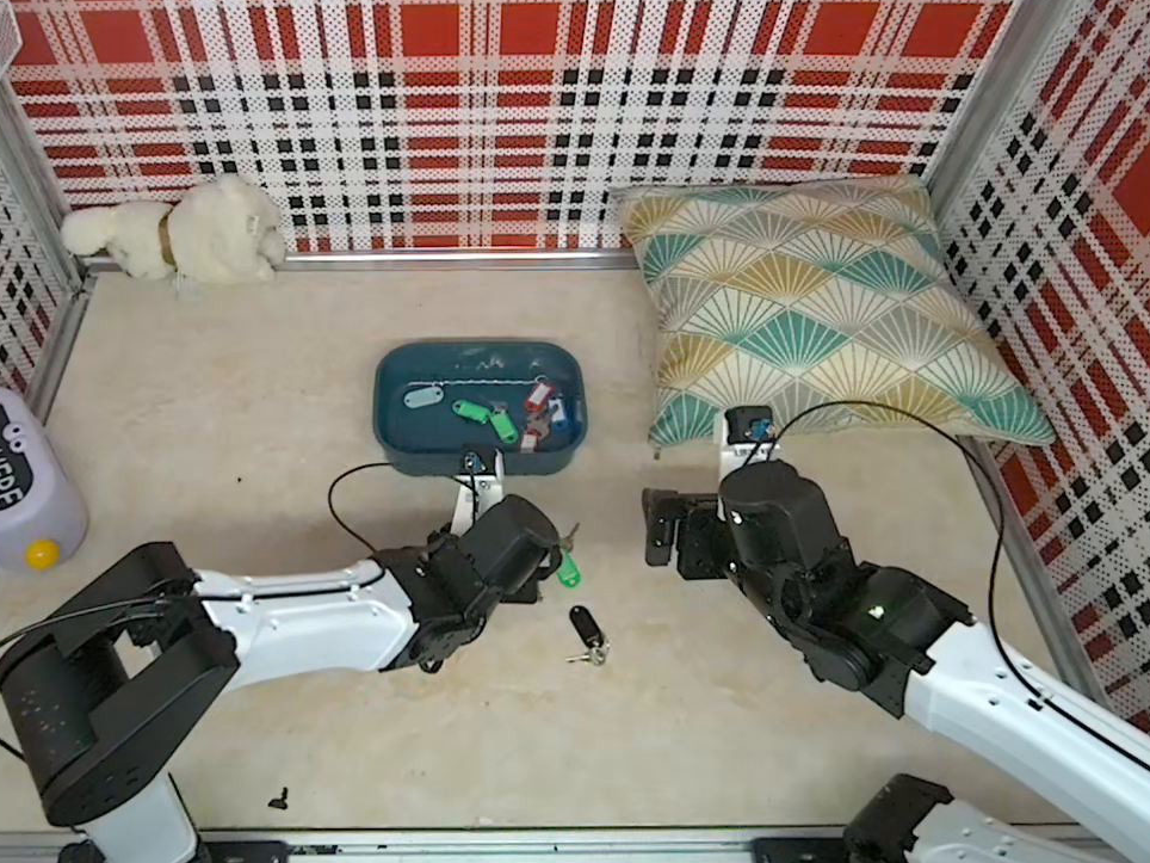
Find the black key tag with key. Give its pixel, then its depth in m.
(586, 627), 0.902 m
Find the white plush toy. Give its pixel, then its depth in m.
(221, 233), 1.129 m
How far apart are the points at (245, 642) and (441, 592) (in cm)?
21.7
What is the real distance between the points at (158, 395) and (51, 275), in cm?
30.2
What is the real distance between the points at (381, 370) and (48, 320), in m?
0.526
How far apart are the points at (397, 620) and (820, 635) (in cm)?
28.2
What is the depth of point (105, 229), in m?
1.161
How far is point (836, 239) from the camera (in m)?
1.022
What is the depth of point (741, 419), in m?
0.704
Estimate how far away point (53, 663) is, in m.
0.476
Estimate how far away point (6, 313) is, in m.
1.110
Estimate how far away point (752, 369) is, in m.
0.951
